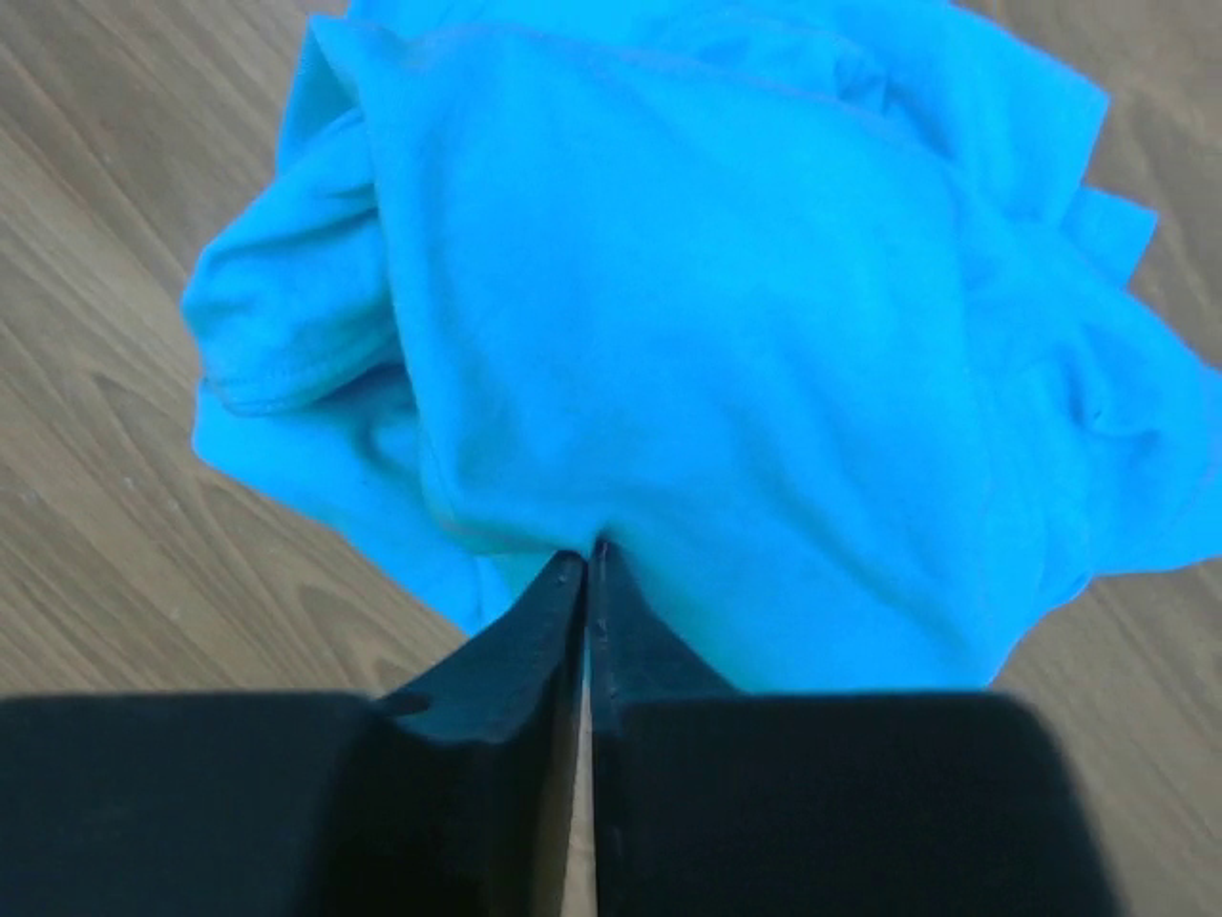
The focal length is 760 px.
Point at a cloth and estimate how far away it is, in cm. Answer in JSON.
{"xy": [736, 291], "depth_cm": 14.1}
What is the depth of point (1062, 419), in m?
0.19
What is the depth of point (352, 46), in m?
0.13
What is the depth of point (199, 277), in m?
0.16
